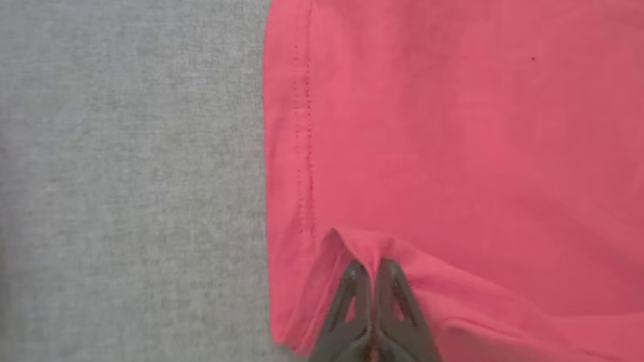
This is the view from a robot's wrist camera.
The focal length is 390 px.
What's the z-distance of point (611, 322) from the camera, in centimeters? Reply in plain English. Looking through the camera, point (611, 322) is about 13.4 centimeters away.
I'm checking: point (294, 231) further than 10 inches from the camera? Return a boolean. False
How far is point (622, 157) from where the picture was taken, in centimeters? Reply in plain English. Along the camera's viewing axis, point (622, 157) is 16.5 centimeters out.
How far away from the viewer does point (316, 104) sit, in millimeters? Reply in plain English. From the lens, point (316, 104) is about 157 millimeters away.
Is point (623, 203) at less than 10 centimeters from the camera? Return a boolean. False
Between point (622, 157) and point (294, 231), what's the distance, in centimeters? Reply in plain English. As the crow flies, point (622, 157) to point (294, 231) is 15.4 centimeters.
